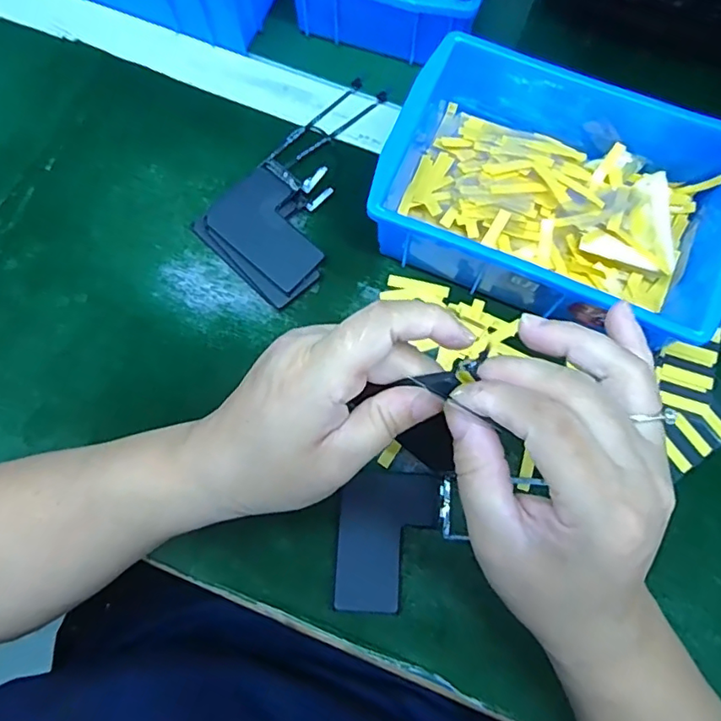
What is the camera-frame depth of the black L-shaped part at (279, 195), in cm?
37.1
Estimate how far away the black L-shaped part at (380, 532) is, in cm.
31.6
